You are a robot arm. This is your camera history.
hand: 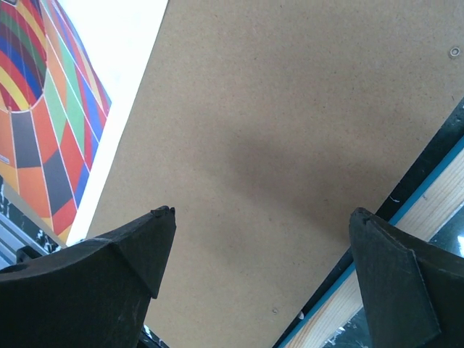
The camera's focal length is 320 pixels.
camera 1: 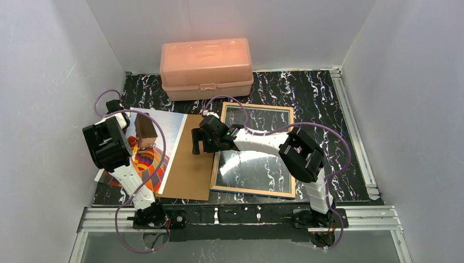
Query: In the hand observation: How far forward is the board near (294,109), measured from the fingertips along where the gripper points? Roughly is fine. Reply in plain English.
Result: Around 5 cm to go.
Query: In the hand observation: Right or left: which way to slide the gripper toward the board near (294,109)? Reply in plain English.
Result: Right!
